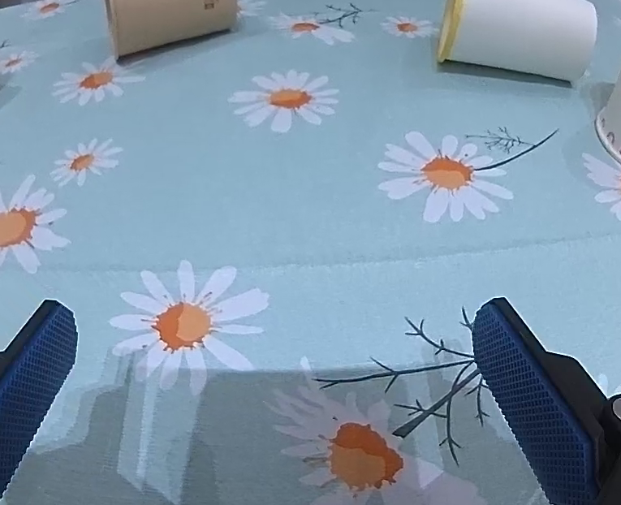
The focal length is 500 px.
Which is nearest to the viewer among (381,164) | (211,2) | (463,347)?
(463,347)

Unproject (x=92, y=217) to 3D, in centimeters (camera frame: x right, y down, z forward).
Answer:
(-9.6, -1.3, 20.6)

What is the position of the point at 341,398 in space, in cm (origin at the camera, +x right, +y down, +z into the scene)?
(1.0, 4.6, 15.2)

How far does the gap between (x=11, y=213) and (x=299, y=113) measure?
15.6cm

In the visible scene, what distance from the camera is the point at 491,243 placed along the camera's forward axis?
0.19 m

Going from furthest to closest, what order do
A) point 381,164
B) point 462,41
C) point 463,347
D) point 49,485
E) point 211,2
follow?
1. point 211,2
2. point 462,41
3. point 381,164
4. point 463,347
5. point 49,485

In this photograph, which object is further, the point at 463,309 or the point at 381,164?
the point at 381,164

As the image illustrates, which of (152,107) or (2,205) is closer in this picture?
(2,205)

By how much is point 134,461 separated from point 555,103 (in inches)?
10.88

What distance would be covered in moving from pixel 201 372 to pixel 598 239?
0.17 m

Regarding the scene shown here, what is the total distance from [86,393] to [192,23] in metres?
0.25

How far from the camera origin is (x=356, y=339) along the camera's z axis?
0.17m

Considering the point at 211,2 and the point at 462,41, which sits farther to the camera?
the point at 211,2

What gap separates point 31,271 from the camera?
18.4cm

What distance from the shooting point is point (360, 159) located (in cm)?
22.8

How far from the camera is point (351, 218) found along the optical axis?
0.667 ft

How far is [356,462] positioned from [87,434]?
83 millimetres

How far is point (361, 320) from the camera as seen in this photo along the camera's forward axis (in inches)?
6.72

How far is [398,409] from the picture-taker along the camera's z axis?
14.8 centimetres

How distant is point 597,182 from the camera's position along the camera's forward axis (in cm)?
21.3

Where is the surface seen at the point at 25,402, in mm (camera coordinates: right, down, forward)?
(-55, 32, 85)

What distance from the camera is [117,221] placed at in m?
0.20

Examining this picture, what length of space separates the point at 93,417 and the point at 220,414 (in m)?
0.04
